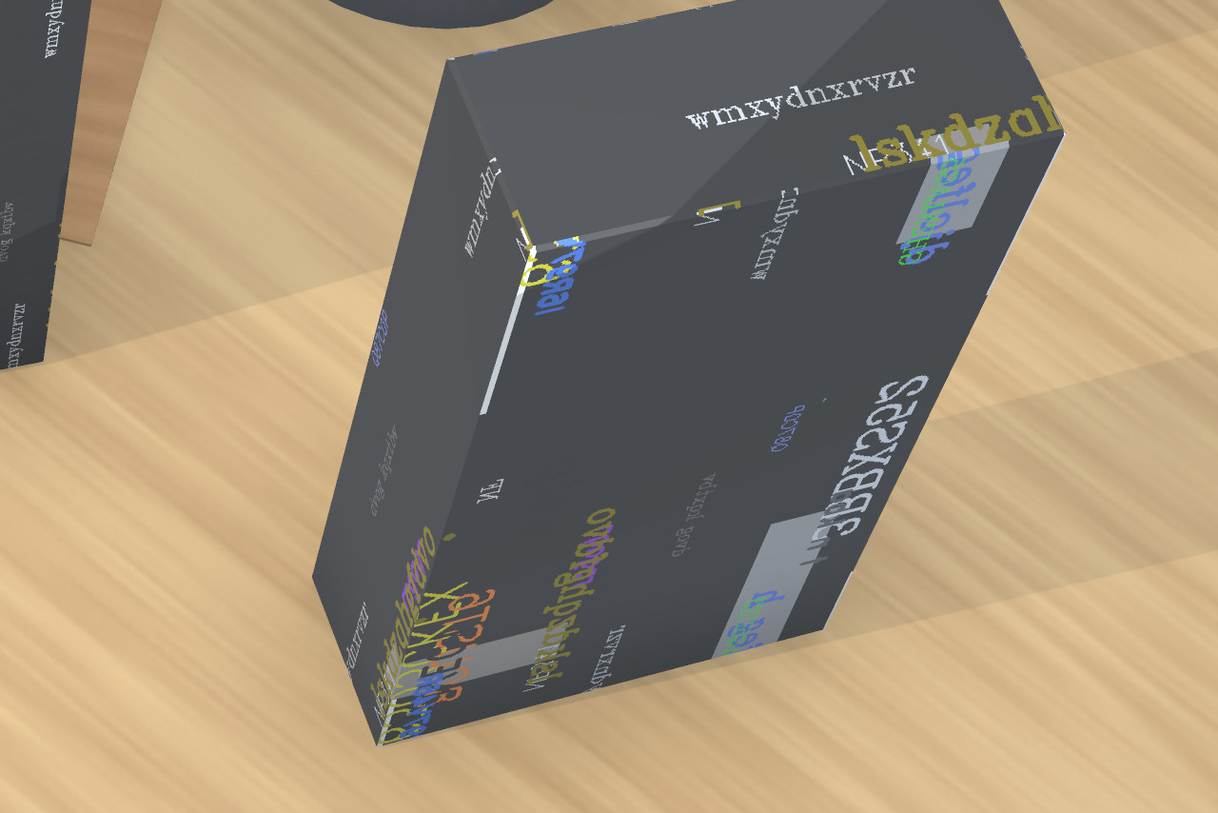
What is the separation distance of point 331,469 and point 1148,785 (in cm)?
17.2

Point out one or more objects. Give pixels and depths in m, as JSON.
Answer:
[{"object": "box", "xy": [665, 340], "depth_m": 0.682}]

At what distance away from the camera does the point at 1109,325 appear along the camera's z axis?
0.87 metres

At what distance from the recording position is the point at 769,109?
0.66 m

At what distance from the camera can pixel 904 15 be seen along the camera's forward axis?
0.68 m

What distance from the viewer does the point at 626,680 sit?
31.50 inches

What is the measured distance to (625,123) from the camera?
0.66 m

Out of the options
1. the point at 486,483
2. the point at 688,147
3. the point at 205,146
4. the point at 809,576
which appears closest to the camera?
the point at 688,147

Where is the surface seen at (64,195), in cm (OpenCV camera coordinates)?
(-10.1, -3.9, 76.3)

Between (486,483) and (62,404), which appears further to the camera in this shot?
(62,404)

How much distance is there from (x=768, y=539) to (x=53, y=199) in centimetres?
14.6

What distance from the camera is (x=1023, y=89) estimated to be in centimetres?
67.3

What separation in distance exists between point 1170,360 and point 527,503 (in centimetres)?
20.1

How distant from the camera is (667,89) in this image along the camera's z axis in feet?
2.16

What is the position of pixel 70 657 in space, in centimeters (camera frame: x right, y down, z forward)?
(-10.2, 4.7, 78.2)

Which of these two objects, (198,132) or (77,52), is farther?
(198,132)

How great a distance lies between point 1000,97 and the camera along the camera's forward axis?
671 millimetres

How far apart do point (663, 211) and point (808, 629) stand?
0.18m
